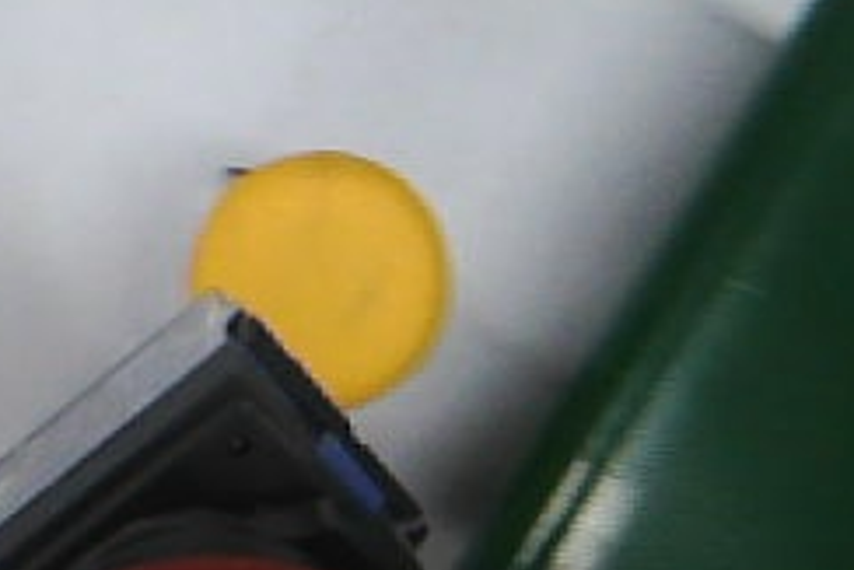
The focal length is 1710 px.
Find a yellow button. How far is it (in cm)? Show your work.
Pixel: (320, 243)
Edge pixels: (232, 182), (431, 337)
Apparent size = sqrt((431 - 232)^2 + (337 - 182)^2) = 252 px
Physical size: about 3.6 cm
Depth = focal length * physical size / apparent size = 1710 * 3.6 / 252 = 24.4 cm
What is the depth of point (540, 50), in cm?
32.1
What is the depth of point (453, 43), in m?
0.321
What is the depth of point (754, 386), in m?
0.251
